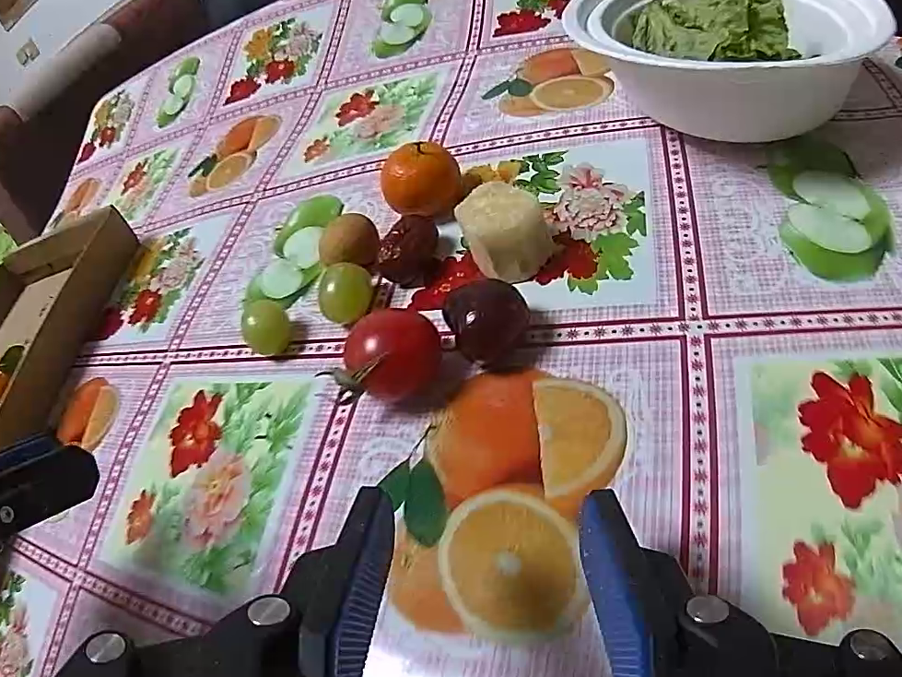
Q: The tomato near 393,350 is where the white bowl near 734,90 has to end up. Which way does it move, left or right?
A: Left
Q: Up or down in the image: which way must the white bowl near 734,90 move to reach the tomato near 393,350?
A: Down
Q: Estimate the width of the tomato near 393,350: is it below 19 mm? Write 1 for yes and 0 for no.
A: 0
